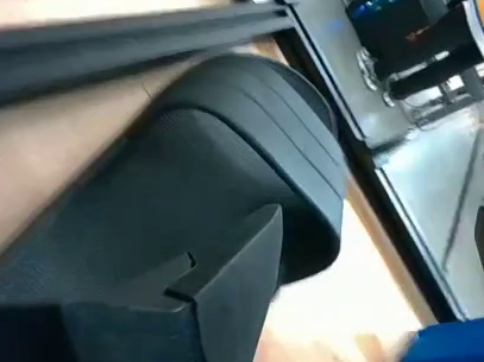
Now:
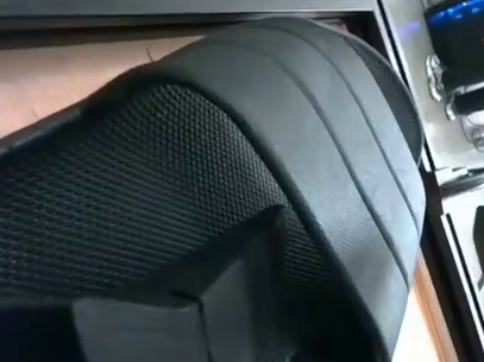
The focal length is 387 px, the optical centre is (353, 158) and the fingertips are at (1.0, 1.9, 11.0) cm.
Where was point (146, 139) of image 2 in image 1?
[178, 151]
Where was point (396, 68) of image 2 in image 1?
[322, 71]
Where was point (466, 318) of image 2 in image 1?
[423, 268]
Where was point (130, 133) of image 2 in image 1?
[166, 148]
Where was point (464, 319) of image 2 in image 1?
[422, 269]
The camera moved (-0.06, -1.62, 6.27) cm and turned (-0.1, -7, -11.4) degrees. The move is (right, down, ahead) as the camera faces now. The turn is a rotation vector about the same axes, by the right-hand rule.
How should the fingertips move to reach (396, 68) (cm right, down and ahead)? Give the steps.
Same point in image 1: (322, 71)
Lens distortion: small
Corrected for the turn = (322, 71) rotated by (0.1, 7, 11.4) degrees = (387, 71)
Parallax in x = 387 - 396 = -9 px, too small to triangulate
Estimated depth: about 21.4 cm
Right of the camera = (x - centre x) * depth / focal length = (396 - 353) * 21.4 / 387 = 2.4 cm
Down from the camera = (y - centre y) * depth / focal length = (68 - 158) * 21.4 / 387 = -5.0 cm
Offset = (right, down, depth) - fingertips = (2.4, -5.0, 21.4) - (1.0, 1.9, 11.0) = (1.4, -6.9, 10.4) cm
Would closing now pinch that exact spot? no
